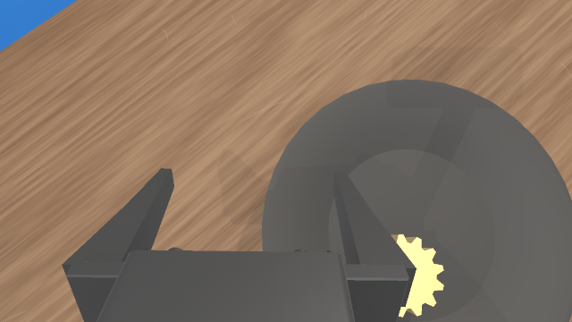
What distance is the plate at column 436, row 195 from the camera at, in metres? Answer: Roughly 0.212m from the viewpoint.
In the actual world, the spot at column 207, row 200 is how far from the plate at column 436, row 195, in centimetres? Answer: The distance is about 12.8cm.
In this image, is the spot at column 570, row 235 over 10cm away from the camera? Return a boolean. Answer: true
